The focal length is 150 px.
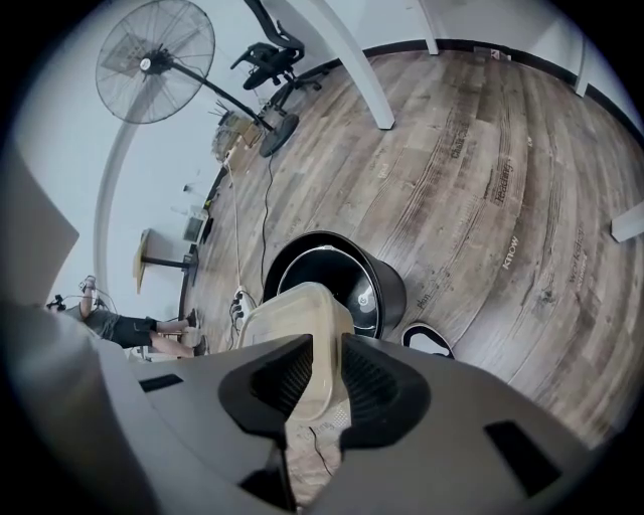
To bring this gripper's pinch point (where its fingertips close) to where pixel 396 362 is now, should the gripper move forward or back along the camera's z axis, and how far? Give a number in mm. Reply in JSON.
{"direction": "back", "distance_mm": 46}

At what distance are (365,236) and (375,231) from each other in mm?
36

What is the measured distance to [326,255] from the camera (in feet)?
0.929

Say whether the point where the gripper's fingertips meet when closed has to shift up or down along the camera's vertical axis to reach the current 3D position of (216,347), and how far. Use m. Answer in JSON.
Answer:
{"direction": "down", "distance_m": 0.694}

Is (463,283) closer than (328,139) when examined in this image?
Yes

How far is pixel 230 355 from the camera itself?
0.210 feet

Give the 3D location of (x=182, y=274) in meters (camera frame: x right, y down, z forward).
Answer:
(-2.344, 0.236, 2.003)

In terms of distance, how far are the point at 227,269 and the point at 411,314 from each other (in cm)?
117.5

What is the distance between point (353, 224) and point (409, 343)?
15.37 inches

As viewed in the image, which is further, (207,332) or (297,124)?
(207,332)

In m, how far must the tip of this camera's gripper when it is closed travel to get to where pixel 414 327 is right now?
0.346

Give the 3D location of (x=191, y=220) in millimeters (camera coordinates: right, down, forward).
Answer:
(-1700, -499, 1576)

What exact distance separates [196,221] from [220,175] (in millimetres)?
728

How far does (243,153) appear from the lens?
146.8 cm

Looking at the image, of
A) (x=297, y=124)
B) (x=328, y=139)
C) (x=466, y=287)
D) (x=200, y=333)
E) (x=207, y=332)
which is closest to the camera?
(x=466, y=287)

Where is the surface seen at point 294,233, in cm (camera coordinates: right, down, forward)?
(-13.5, -11.5, 66.9)

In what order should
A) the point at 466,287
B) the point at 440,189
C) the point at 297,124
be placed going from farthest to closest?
the point at 297,124
the point at 440,189
the point at 466,287

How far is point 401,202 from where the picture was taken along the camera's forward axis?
429 mm

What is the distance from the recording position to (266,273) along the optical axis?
0.743 metres

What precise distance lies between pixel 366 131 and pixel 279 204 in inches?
21.95

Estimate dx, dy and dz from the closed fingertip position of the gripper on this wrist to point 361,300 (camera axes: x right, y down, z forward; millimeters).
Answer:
(113, 64, 323)

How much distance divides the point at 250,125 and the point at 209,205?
3.974 feet

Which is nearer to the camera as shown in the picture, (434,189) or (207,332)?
(434,189)

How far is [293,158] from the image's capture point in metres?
0.811

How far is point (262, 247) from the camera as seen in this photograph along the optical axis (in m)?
0.800

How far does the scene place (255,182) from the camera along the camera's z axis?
1.048 m

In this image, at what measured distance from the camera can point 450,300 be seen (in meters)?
0.319
